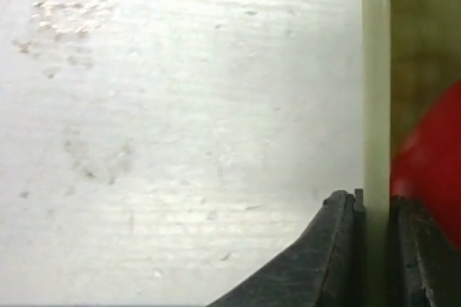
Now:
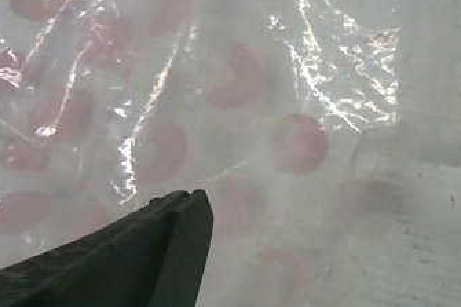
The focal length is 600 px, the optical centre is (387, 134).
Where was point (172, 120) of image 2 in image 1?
out of view
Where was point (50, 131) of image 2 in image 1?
out of view
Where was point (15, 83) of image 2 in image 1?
out of view
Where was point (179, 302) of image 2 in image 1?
on the gripper
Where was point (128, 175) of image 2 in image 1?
out of view
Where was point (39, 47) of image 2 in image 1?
out of view
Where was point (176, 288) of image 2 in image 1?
on the gripper
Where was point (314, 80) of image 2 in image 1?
out of view
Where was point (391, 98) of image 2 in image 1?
out of view
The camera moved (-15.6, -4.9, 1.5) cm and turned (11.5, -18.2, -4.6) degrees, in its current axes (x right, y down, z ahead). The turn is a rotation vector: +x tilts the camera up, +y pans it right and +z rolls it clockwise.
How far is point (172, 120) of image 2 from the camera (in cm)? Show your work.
Match in image 1: out of view, so can't triangulate
Depth: about 26.5 cm
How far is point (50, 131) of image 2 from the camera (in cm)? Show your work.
Match in image 1: out of view, so can't triangulate
Depth: about 28.1 cm
